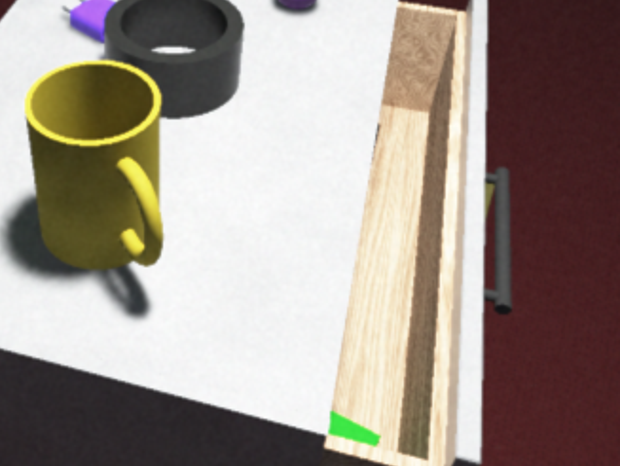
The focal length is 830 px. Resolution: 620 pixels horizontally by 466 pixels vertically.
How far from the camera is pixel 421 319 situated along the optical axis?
60.8 cm

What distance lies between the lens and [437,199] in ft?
2.15

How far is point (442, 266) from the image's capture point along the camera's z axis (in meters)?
0.57

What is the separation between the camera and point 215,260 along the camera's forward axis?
491mm

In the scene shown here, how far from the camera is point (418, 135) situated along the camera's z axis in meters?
0.83

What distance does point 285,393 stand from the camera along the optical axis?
0.44 m

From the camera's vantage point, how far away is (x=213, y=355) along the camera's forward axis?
44.7 centimetres

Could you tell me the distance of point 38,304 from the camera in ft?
1.48

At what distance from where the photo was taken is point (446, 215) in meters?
0.60
